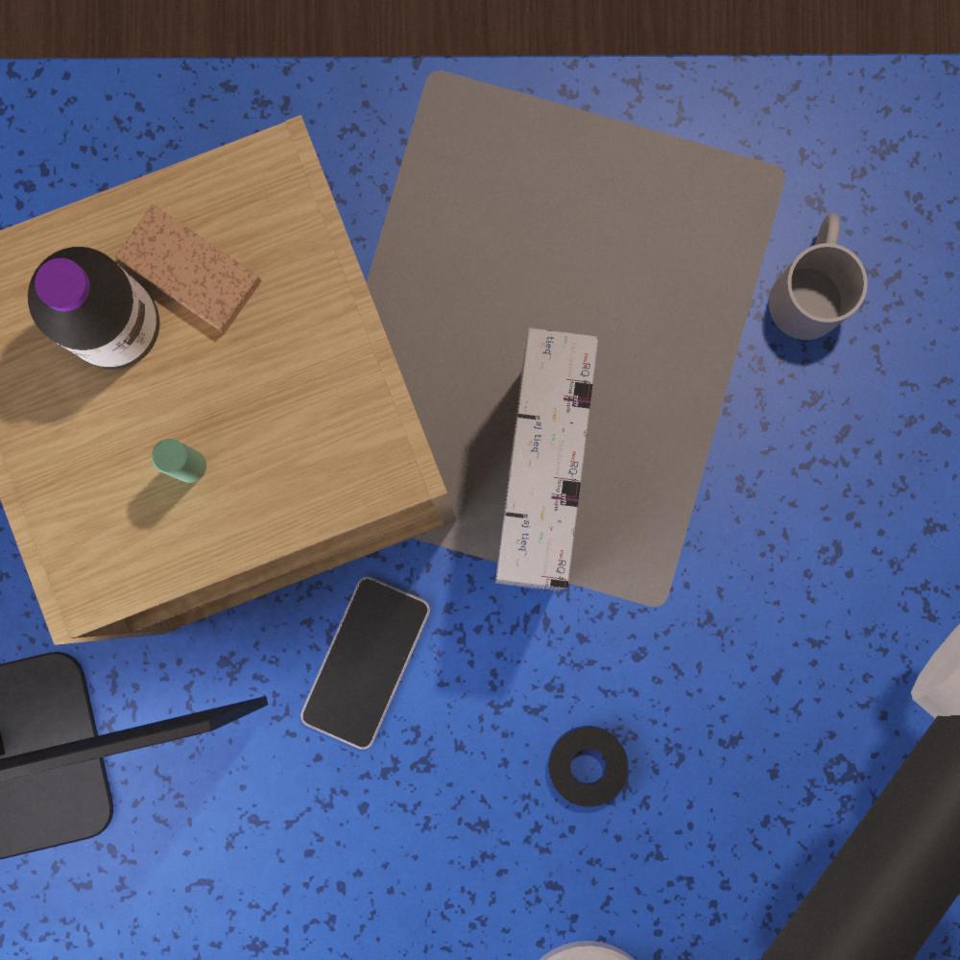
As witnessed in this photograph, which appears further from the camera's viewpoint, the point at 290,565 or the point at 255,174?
the point at 290,565

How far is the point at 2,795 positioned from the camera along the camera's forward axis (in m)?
1.730

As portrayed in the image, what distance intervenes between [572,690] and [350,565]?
23.0 centimetres

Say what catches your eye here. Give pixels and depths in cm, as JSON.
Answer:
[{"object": "mug", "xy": [819, 287], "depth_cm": 176.4}]

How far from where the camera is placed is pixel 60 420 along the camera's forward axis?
1.314 meters

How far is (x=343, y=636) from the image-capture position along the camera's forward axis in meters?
1.740

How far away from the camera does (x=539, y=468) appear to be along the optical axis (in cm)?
147.5

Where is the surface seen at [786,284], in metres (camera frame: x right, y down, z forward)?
(0.263, -0.168, 1.662)

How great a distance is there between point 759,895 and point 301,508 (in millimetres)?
664

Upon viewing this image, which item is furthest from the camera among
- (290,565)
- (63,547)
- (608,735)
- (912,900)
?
(608,735)

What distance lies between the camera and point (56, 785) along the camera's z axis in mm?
1731

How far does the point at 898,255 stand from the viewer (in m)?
1.770

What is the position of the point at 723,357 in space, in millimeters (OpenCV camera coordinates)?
(221, -111, 1764)

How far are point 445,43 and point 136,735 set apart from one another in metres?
1.617

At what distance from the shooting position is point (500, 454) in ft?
5.769

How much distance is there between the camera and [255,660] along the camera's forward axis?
1747 mm

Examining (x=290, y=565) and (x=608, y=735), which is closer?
(x=290, y=565)

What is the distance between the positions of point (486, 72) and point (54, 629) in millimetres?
734
